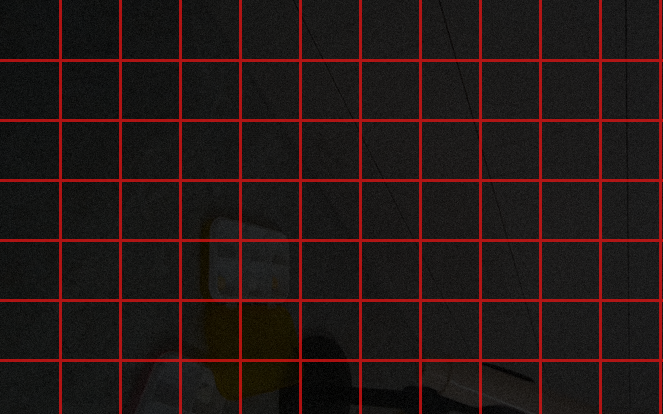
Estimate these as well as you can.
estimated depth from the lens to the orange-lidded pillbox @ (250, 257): 13.4 inches
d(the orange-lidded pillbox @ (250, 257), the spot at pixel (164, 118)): 4.7 inches
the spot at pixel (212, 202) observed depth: 13.6 inches
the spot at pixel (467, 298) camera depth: 22.2 inches
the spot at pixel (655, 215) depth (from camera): 14.9 inches
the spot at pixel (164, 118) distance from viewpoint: 12.8 inches
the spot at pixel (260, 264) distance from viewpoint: 13.7 inches
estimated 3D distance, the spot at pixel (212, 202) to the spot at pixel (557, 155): 12.8 inches
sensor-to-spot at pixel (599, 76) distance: 12.6 inches
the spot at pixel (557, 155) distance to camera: 14.8 inches
